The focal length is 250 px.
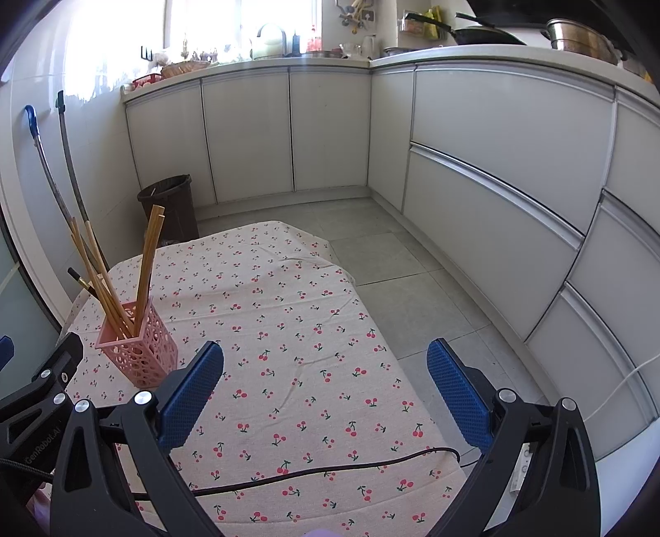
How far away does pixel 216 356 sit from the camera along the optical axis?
0.098m

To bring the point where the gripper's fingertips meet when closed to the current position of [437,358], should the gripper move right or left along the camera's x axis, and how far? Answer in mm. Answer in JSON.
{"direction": "right", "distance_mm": 48}

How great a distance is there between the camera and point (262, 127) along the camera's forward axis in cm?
100.9

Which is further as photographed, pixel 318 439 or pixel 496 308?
pixel 496 308

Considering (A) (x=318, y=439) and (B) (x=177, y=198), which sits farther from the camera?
(B) (x=177, y=198)

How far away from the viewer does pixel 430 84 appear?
0.625 metres

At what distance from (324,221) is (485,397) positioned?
1162 mm

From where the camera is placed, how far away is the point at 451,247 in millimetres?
777

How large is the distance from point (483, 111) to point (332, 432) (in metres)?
0.762

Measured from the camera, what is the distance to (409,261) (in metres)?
0.926

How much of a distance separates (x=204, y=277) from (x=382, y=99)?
105.7 cm

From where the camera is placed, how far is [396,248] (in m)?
1.001

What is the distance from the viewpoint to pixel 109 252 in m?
0.704

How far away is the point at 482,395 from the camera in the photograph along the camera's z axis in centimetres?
6.6

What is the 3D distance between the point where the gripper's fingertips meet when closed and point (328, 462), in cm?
18.0

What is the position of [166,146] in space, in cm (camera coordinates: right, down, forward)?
(-74.7, -59.6, 91.4)

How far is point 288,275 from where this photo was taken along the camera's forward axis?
449 millimetres

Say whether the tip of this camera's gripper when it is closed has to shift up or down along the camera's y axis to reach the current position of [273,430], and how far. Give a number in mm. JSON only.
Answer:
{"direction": "down", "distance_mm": 138}

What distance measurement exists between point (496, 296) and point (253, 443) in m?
0.684

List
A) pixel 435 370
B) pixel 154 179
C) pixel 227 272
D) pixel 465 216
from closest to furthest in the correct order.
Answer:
pixel 435 370 < pixel 227 272 < pixel 465 216 < pixel 154 179

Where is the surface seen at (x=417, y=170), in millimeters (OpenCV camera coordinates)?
(344, -384, 860)

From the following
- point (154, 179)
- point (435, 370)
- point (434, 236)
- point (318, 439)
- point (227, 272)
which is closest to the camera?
point (435, 370)

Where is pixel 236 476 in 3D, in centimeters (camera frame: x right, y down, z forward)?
(-9.3, 21.3, 19.1)

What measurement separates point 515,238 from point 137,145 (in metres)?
1.513

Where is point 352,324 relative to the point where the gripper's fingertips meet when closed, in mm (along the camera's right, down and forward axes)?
(37, 38, 236)

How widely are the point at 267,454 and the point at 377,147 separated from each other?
124.4 cm

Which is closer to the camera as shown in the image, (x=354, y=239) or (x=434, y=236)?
(x=434, y=236)
